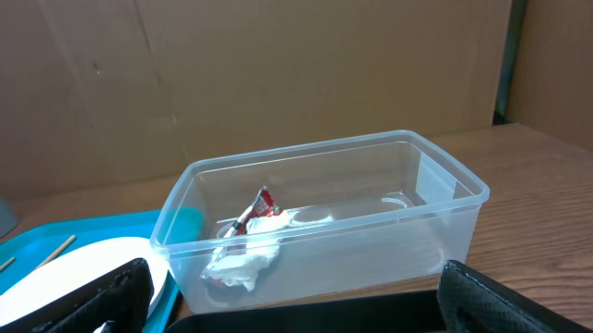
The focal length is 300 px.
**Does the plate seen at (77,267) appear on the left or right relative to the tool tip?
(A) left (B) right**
(A)

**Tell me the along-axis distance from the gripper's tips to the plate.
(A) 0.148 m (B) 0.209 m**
(B)

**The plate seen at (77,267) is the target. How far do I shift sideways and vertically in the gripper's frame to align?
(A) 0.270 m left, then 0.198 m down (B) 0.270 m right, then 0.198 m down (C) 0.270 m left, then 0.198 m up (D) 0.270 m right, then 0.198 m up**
(A)

